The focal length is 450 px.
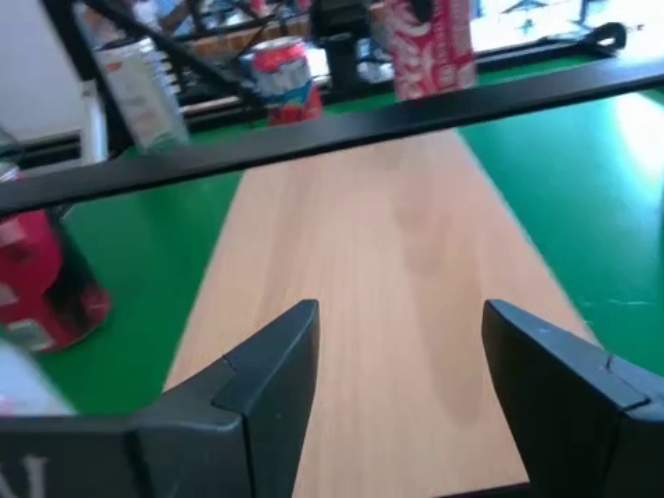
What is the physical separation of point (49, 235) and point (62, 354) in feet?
0.288

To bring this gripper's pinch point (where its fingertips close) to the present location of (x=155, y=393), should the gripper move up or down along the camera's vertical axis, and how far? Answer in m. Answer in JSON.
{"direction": "down", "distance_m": 0.071}

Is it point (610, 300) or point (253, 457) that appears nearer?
point (253, 457)

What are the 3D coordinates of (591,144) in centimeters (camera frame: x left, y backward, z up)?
(-26.1, -42.7, 10.5)

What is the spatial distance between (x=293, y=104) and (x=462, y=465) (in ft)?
1.488

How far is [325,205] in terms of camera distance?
1.107 feet

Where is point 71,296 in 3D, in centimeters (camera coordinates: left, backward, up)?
(18.0, -32.6, -3.3)

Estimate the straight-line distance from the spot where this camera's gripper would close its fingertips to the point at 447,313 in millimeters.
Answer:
120

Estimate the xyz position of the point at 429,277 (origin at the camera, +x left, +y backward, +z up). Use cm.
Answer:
(-5.5, -24.7, -1.6)

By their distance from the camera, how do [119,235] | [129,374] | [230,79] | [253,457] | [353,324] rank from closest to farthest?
[253,457], [353,324], [129,374], [119,235], [230,79]

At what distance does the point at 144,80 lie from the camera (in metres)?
0.543

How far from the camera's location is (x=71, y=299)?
1.070 ft

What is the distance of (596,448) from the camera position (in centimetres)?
6.0

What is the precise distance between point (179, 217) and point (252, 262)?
0.213 metres

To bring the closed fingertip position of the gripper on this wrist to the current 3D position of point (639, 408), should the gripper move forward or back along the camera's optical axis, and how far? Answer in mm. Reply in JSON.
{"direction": "back", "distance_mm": 54}

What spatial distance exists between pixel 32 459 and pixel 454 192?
0.997 feet

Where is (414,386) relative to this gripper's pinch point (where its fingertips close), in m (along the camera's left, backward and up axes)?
(-0.016, -0.084, -0.041)

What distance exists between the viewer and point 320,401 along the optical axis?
7.72 inches

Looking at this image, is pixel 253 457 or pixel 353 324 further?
pixel 353 324

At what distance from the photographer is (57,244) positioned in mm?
315

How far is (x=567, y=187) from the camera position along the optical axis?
1.228 ft

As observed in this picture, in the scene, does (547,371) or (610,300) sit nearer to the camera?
(547,371)

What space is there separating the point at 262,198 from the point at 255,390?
0.313 m

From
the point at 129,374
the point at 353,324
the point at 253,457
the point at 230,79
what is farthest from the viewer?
the point at 230,79

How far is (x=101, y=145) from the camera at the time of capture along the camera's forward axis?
0.643 meters

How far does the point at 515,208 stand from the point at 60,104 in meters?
0.779

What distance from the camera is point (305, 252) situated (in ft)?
0.959
